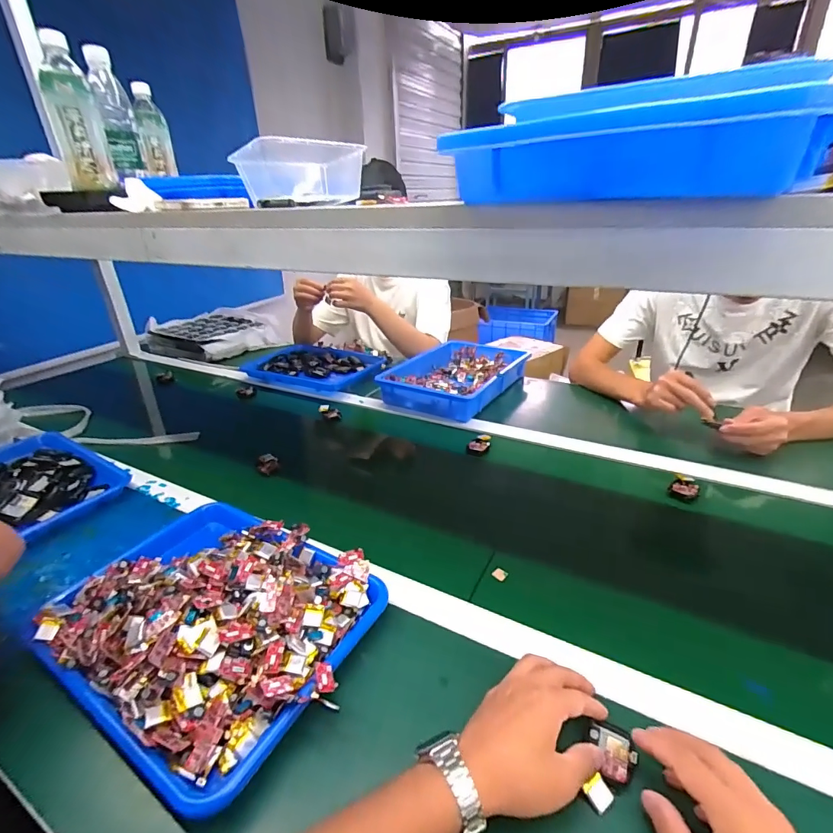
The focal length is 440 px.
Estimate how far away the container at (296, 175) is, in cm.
60.4
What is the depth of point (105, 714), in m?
0.449
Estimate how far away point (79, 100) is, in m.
0.613
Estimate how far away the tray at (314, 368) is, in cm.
119.7
